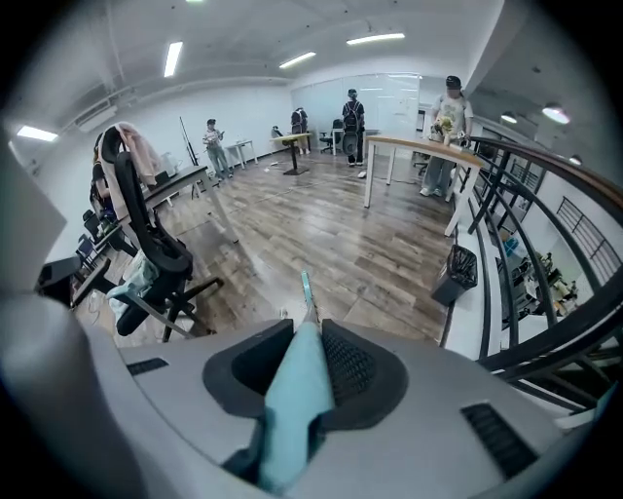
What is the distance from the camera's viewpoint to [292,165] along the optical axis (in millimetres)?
3415

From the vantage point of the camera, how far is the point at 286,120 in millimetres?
4714

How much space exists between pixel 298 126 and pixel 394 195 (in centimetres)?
382.1

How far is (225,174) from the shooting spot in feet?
11.570

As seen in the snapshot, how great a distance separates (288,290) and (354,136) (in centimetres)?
304.4

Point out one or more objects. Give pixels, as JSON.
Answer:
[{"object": "broom", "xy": [293, 410]}]

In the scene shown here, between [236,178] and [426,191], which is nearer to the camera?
[426,191]

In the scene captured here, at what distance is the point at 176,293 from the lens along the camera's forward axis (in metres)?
0.731

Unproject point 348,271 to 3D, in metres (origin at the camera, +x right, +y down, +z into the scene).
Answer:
(0.278, 0.168, 1.038)

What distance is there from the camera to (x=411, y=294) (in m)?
0.844

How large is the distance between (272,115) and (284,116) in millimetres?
575

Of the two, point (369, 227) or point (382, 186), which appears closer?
point (369, 227)

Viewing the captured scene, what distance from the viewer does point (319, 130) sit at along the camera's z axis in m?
4.433

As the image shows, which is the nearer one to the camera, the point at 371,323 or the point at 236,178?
the point at 371,323

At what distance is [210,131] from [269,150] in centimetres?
267.9

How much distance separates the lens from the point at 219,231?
1.618 meters

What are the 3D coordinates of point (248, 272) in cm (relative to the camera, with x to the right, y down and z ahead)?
(-49.8, 19.5, 112.6)

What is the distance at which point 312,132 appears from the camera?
4636 millimetres
